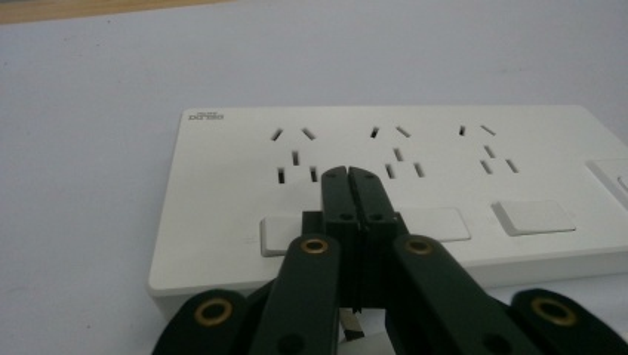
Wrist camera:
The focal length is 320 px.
**Question:** Where in the image do you see the strip, and how far from the camera (in m)? Answer in JSON.
**Answer:** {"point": [458, 148], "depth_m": 0.145}

**Question:** In this picture, how far from the camera is the spot at pixel (452, 99), in m? Answer in JSON.
**Answer:** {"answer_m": 0.214}

**Question:** Could you work out the distance between the spot at pixel (456, 144) and the spot at pixel (145, 215), in m? Answer in JSON.
**Answer:** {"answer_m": 0.140}

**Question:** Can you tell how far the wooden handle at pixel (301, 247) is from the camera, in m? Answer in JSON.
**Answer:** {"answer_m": null}

